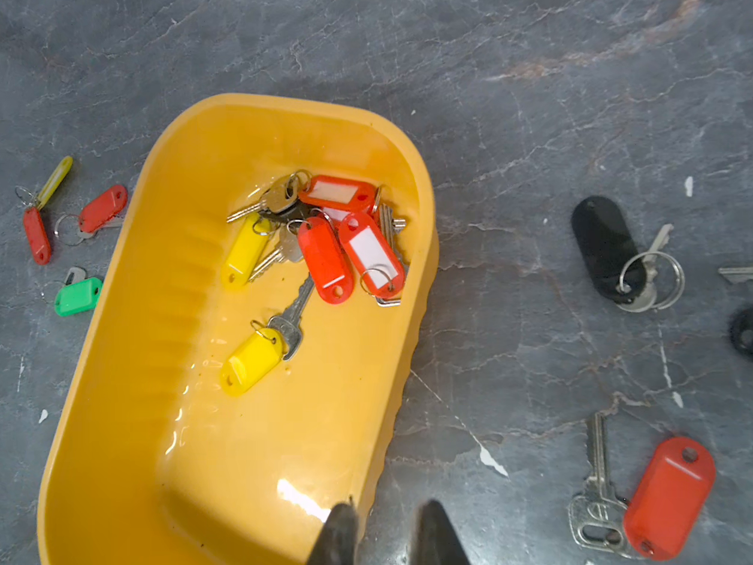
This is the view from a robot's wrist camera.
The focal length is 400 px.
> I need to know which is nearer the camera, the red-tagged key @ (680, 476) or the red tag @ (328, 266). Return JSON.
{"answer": "red-tagged key"}
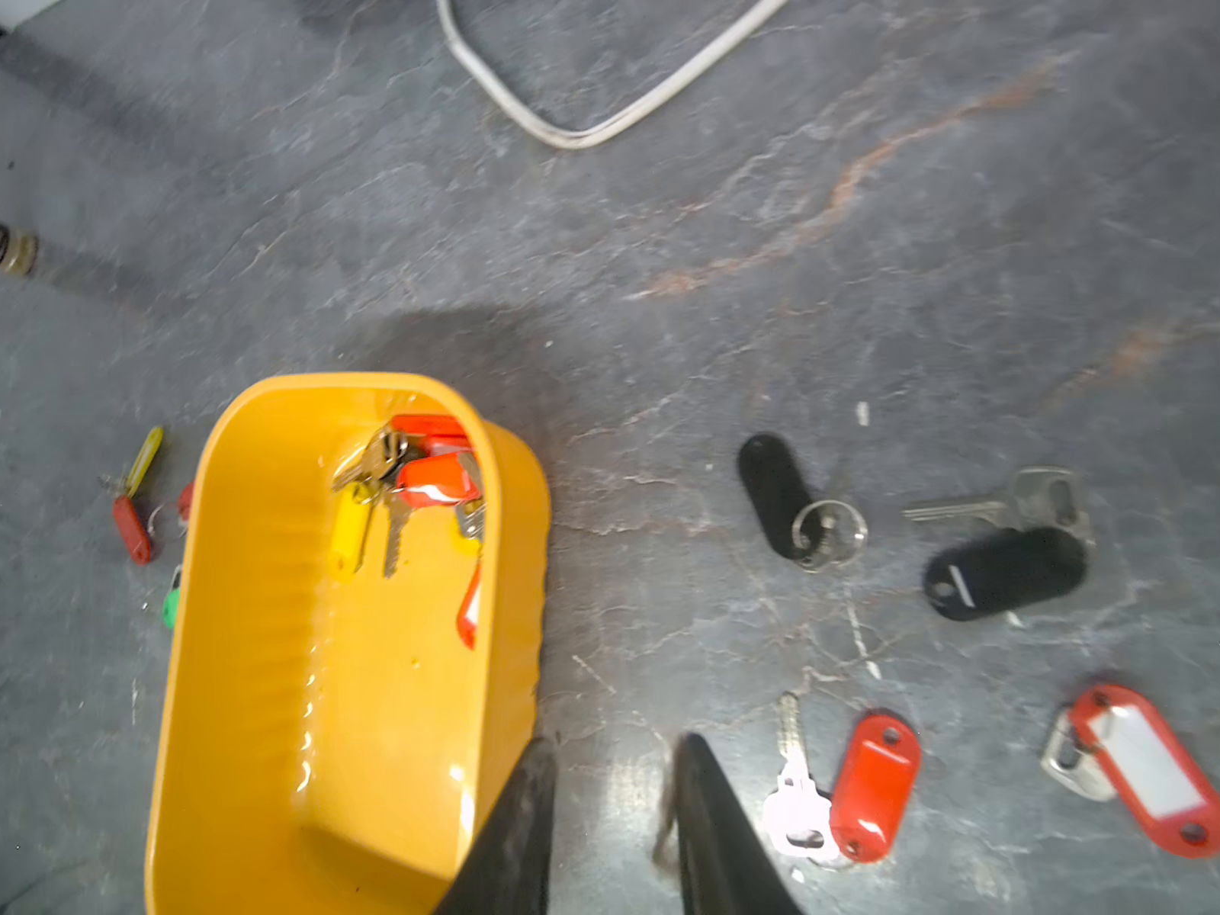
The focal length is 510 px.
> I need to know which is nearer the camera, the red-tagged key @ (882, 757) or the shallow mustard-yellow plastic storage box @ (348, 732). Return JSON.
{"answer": "red-tagged key"}
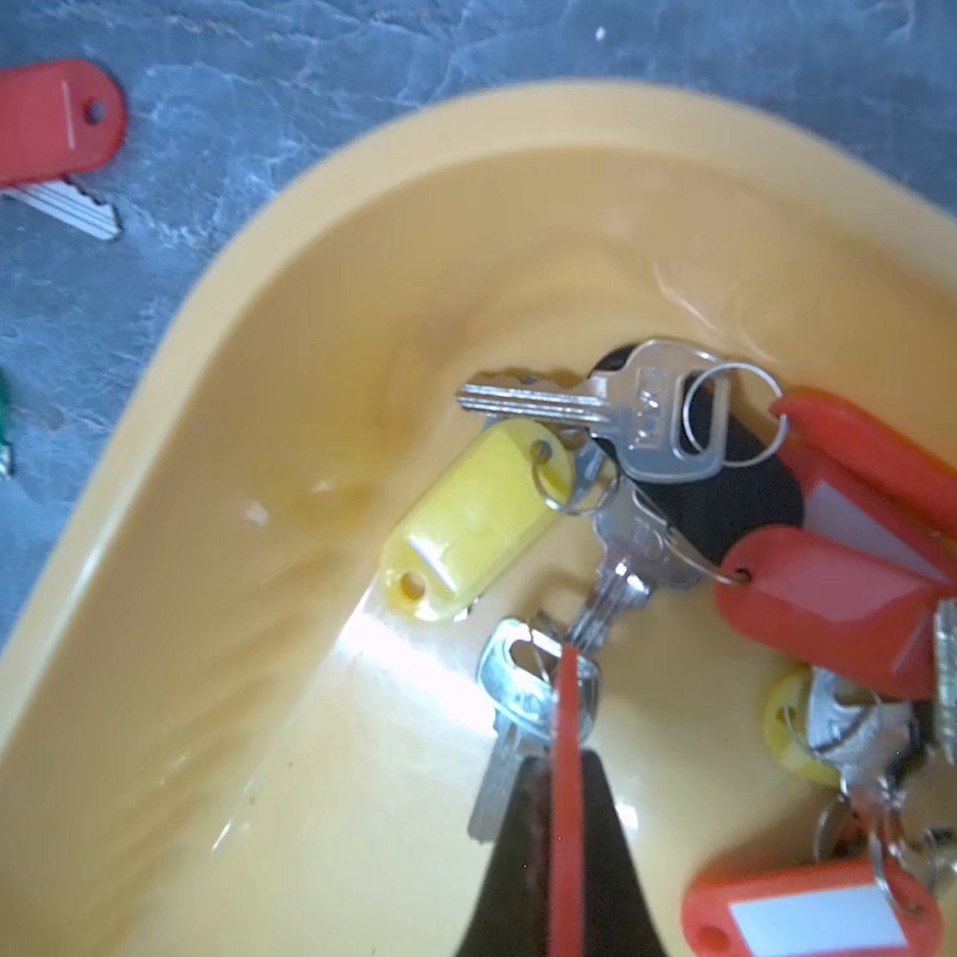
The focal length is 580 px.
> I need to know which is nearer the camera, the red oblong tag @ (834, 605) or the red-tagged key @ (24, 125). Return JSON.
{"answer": "red oblong tag"}
